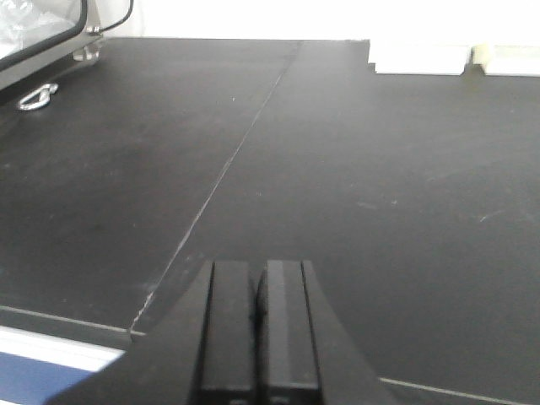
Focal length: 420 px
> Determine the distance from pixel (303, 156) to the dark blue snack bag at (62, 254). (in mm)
not in this picture
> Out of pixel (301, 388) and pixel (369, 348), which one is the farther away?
pixel (369, 348)
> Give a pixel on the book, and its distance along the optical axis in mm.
book not found
